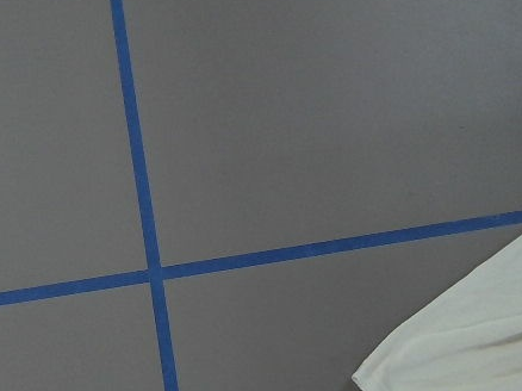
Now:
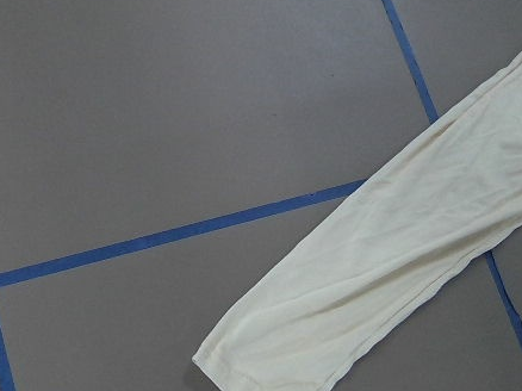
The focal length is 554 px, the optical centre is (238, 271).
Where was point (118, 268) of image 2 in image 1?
[285, 273]
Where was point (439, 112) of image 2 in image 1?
out of view
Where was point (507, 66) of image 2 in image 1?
out of view
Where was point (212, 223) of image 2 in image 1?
[385, 237]
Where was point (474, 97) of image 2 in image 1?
out of view
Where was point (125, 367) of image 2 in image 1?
[284, 374]
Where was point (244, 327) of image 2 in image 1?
[410, 350]
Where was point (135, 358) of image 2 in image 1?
[294, 366]
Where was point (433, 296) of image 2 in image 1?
out of view
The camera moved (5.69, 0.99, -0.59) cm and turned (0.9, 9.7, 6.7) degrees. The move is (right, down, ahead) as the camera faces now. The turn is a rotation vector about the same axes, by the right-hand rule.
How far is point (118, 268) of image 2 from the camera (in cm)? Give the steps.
Same point in image 1: (285, 273)
Lens distortion: small
Without the rotation = (285, 273) rotated by (-0.9, -9.7, -6.7) degrees = (192, 282)
Disparity in x = 192 - 118 = 74 px
Pixels from centre = 192 - 238 = -46 px
Depth = (focal length * move right - pixels from centre * move ahead) / disparity = (554 * 5.69 - (-46) * (-0.59)) / 74 = (3152.26 - 27.14) / 74 = 3125.12 / 74 = 42.2 cm
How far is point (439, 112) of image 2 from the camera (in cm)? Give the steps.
Same point in image 1: out of view, so can't triangulate
Depth by eye: about 50.1 cm
